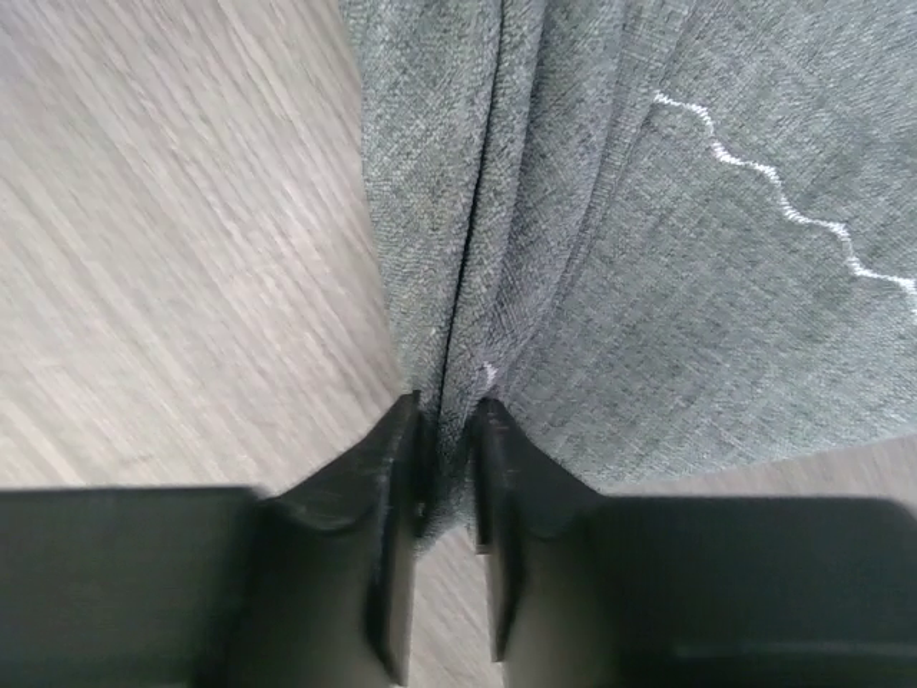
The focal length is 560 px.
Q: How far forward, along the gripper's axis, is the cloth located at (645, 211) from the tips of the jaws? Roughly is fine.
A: about 4 centimetres
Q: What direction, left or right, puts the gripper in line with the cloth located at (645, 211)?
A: right
